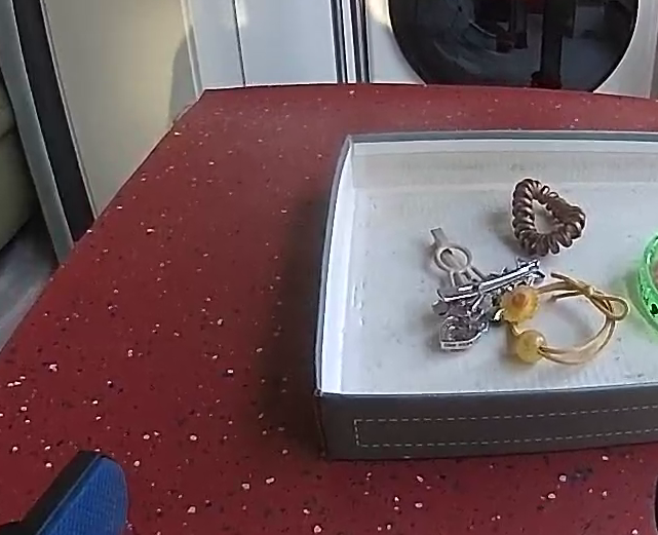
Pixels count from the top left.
What depth would a depth sensor at the camera report for the grey tray seen at column 626, row 423?
Options: 0.126m | 0.345m | 0.209m
0.209m
Need the farther of the spot at column 514, row 94 and the spot at column 238, row 277 from the camera.
Options: the spot at column 514, row 94 | the spot at column 238, row 277
the spot at column 514, row 94
What's the straight distance from the spot at column 40, row 198 over to the grey tray seen at column 626, row 423?
Options: 2.391m | 1.185m | 1.683m | 3.397m
1.185m
What is the distance between the camera and the spot at column 643, row 339?
Options: 0.119m | 0.257m
0.257m
Which object, the spot at column 100, row 205 or the spot at column 60, row 506, has more distance to the camera?
Options: the spot at column 60, row 506 | the spot at column 100, row 205
the spot at column 100, row 205
What's the z-distance of the spot at column 613, row 79 from the camera?
Options: 1.187m | 1.676m | 2.366m | 0.841m
1.187m
How far back from the lens is the spot at column 40, row 198?
Options: 1.694m | 1.159m
1.159m
I need the actual distance from the spot at column 643, row 339 to the spot at column 613, row 79, not the on-screen one.
Options: 1.750m | 1.118m
1.118m
